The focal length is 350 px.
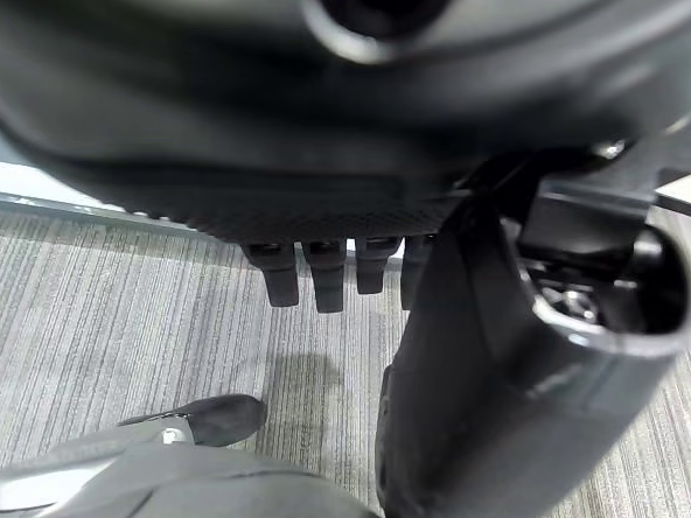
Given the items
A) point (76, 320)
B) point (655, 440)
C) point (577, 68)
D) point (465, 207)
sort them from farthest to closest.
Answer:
point (655, 440)
point (76, 320)
point (465, 207)
point (577, 68)

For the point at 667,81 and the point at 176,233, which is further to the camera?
the point at 176,233

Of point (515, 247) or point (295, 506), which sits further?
point (295, 506)

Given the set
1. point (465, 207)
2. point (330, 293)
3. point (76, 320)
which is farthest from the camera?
point (76, 320)

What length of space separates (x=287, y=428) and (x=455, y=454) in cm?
48.1

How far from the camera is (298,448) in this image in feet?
1.590

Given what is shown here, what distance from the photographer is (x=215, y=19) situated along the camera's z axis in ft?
0.141

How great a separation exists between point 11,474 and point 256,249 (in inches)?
7.41

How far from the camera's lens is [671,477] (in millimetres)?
572

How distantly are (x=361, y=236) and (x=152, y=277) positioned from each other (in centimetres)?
50.8

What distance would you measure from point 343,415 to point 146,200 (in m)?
0.511

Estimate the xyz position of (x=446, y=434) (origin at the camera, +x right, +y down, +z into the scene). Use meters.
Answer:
(0.019, 0.033, 0.066)

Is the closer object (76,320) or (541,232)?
(541,232)

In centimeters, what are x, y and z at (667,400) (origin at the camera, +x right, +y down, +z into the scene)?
(60.0, 26.5, 63.4)

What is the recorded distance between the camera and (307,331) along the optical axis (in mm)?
545

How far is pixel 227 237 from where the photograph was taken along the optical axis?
8.9 centimetres

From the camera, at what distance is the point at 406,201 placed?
7.0cm

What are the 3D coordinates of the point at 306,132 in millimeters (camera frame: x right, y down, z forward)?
(-6, -19, 54)

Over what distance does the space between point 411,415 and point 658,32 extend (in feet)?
0.244

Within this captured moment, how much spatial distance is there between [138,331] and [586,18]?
55.4cm

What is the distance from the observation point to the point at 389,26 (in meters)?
0.045

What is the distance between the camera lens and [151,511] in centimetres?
13.5

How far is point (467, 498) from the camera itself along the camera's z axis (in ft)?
0.222
